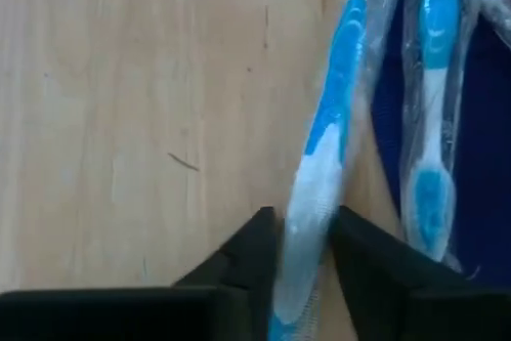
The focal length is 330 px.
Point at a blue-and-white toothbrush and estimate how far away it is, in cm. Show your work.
Location: (312, 208)
Endpoints: (303, 153), (344, 161)
Span in the image = √((344 − 303)² + (161 − 153)²) = 42 px
Real span ≈ 1.2 cm
Depth = focal length × real span / span in the image = 330 × 1.2 / 42 = 9.4 cm
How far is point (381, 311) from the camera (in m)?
0.07
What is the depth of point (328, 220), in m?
0.10
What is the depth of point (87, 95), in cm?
12.4
